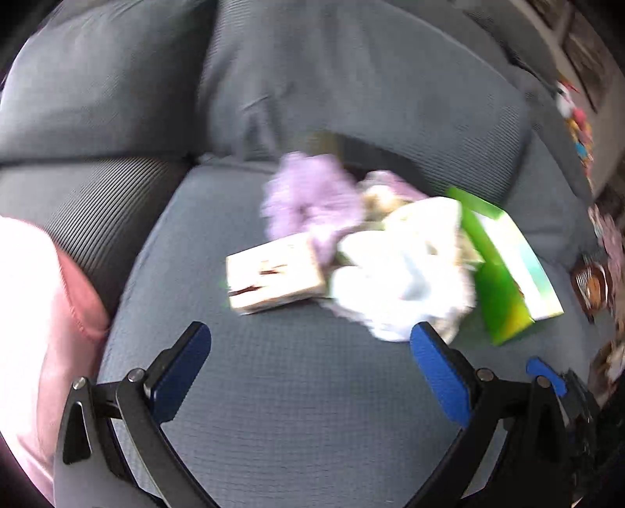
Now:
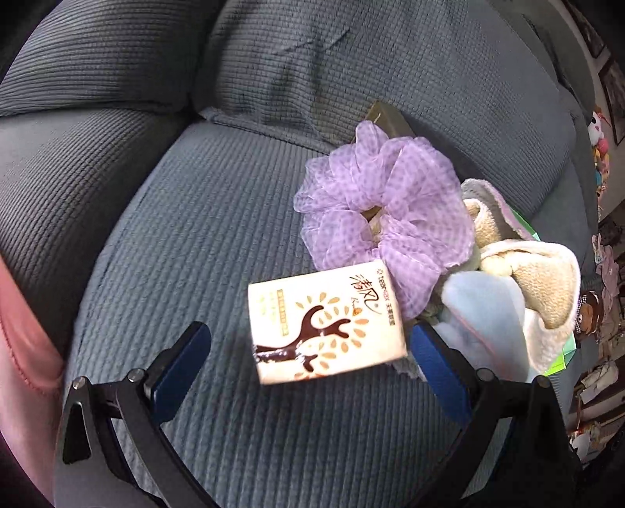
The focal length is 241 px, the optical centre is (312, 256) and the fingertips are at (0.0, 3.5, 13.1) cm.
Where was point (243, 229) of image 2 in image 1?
[233, 233]
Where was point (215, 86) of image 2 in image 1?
[207, 137]
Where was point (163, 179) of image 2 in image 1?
[178, 207]
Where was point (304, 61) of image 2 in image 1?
[264, 111]
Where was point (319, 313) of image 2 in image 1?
[267, 264]
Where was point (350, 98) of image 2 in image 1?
[303, 133]
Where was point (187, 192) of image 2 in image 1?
[195, 214]
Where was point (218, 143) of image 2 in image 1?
[214, 178]
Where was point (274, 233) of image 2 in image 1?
[253, 234]
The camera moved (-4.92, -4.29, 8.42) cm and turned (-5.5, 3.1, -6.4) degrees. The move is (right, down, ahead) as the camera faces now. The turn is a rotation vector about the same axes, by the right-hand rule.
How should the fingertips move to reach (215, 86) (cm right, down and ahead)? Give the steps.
Match in image 1: (207, 137)
Lens distortion: too large to triangulate
Depth ≈ 20.3 cm
Right of the camera ≈ -10.9 cm
Down from the camera ≈ -18.9 cm
Offset = (right, down, depth) - fingertips = (-10.9, -18.9, 20.3) - (0.0, 3.5, 13.1) = (-10.9, -22.4, 7.2) cm
Between the fingers? no
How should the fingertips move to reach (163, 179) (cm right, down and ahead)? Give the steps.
Match in image 1: (178, 207)
Lens distortion: large, but it mostly cancels out here
Corrected for the turn = (178, 207) rotated by (5.5, -3.1, 6.4) degrees = (164, 164)
Parallax in y = 164 - 179 = -15 px
Pixels from centre = 164 - 256 = -92 px
Depth = (focal length · move down - pixels from centre · move ahead) / parallax = (241 · (-4.29) - (-92) · 8.42) / (-15) = (-1033.89 - (-774.64)) / (-15) = -259.25 / (-15) = 17.3 cm
Right of the camera ≈ -13.1 cm
Down from the camera ≈ -6.6 cm
Offset = (right, down, depth) - fingertips = (-13.1, -6.6, 17.3) - (0.0, 3.5, 13.1) = (-13.1, -10.1, 4.2) cm
Between the fingers? no
